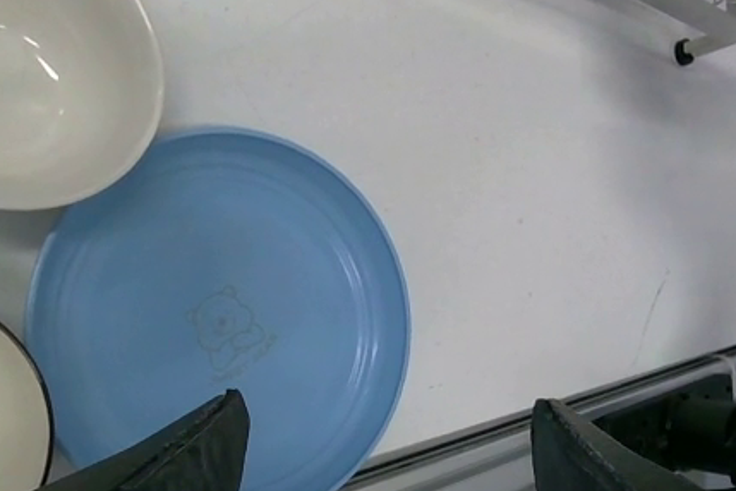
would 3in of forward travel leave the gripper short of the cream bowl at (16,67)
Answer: Yep
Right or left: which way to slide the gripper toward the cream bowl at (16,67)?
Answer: For the cream bowl at (16,67), it's left.
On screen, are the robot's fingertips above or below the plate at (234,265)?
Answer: The robot's fingertips appear below the plate at (234,265) in the picture.
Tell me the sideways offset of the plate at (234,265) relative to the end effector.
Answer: It comes to 9cm to the left.
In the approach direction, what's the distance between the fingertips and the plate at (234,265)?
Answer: 17cm or so.
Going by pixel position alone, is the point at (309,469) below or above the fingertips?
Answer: The point at (309,469) appears below the fingertips in the camera image.
